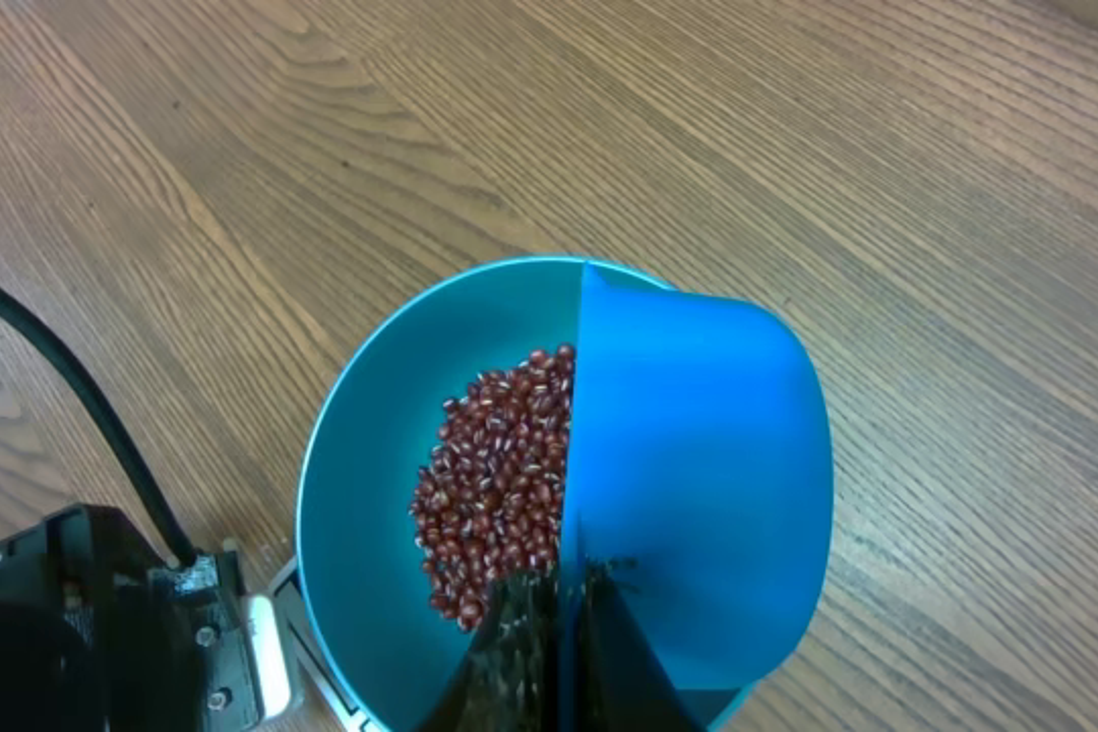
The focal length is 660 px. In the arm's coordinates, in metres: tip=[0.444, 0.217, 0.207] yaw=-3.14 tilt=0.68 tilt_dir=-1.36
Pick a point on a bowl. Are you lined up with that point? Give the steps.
Bowl: pixel (371, 415)
Spot straight below the gripper: (654, 547)
Gap right in the image ~ -0.102 m
Gap up in the image ~ 0.050 m
Image right, in the arm's axes = (cos(yaw), sin(yaw)) = (cos(-3.14), sin(-3.14)) = (-1.000, -0.002)
Image up, in the arm's axes = (-sin(yaw), cos(yaw)) = (0.002, -1.000)
Move = gap right * image right + gap up * image up = -0.102 * (-1.000, -0.002) + 0.050 * (0.002, -1.000) = (0.102, -0.050) m
Goal = tip + move = (0.444, 0.217) + (0.102, -0.050) = (0.546, 0.167) m
Length of the move = sqrt(0.102**2 + (-0.050)**2) = 0.114 m
Lined up (within 0.02 m)? 0.114 >= 0.02, so no
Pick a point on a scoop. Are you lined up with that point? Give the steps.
Scoop: pixel (694, 478)
Spot straight below the gripper: (654, 547)
Gap right in the image ~ 0.018 m
Gap up in the image ~ 0.018 m
Image right, in the arm's axes = (cos(yaw), sin(yaw)) = (cos(-3.14), sin(-3.14)) = (-1.000, -0.002)
Image up, in the arm's axes = (-sin(yaw), cos(yaw)) = (0.002, -1.000)
Move = gap right * image right + gap up * image up = 0.018 * (-1.000, -0.002) + 0.018 * (0.002, -1.000) = (-0.018, -0.018) m
Goal = tip + move = (0.444, 0.217) + (-0.018, -0.018) = (0.426, 0.199) m
Length of the move = sqrt((-0.018)**2 + (-0.018)**2) = 0.025 m
Lined up (within 0.02 m)? 0.025 >= 0.02, so no
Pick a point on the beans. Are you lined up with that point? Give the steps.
Beans: pixel (501, 489)
Spot straight below the gripper: (654, 547)
Gap right in the image ~ -0.056 m
Gap up in the image ~ 0.023 m
Image right, in the arm's axes = (cos(yaw), sin(yaw)) = (cos(-3.14), sin(-3.14)) = (-1.000, -0.002)
Image up, in the arm's axes = (-sin(yaw), cos(yaw)) = (0.002, -1.000)
Move = gap right * image right + gap up * image up = -0.056 * (-1.000, -0.002) + 0.023 * (0.002, -1.000) = (0.056, -0.023) m
Goal = tip + move = (0.444, 0.217) + (0.056, -0.023) = (0.500, 0.194) m
Length of the move = sqrt(0.056**2 + (-0.023)**2) = 0.061 m
Lined up (within 0.02 m)? 0.061 >= 0.02, so no
